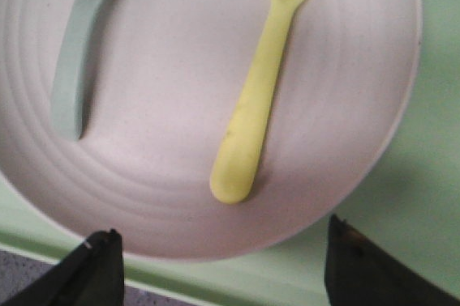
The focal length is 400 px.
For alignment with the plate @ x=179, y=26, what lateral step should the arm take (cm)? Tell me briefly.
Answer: Should be 2.3 centimeters left.
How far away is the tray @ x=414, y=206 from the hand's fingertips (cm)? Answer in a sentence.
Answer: The fingertips are 14.3 centimeters from the tray @ x=414, y=206.
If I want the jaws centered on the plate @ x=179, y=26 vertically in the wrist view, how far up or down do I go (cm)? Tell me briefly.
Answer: 5.7 centimeters up.
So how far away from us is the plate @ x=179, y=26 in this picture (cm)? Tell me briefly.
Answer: 22.0 centimeters or so.
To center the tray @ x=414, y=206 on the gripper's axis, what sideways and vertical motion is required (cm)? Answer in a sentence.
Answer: To line the gripper up with the tray @ x=414, y=206 in its own frame, it should move 10.3 centimeters right and 3.3 centimeters down.
